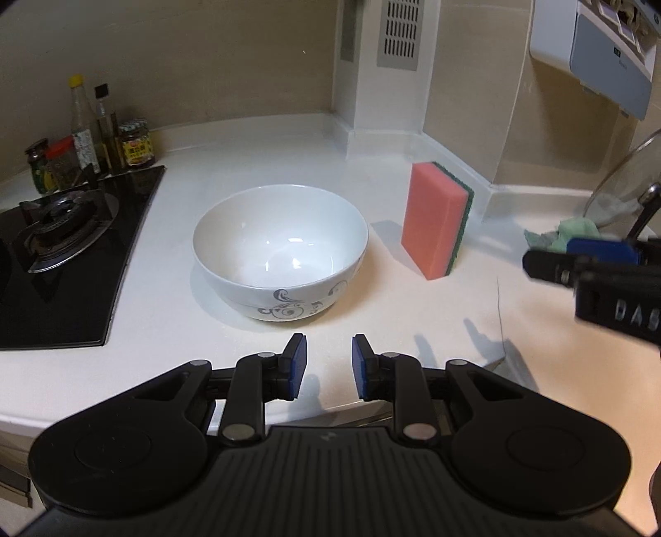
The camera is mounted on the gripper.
estimated depth of the spot at pixel column 533, row 73: 0.27 m
estimated depth of the spot at pixel column 542, row 343: 0.27 m
estimated depth of the spot at pixel column 547, row 302: 0.31 m
estimated depth of the spot at pixel column 179, row 400: 0.07 m
estimated depth of the spot at pixel column 378, row 278: 0.32 m
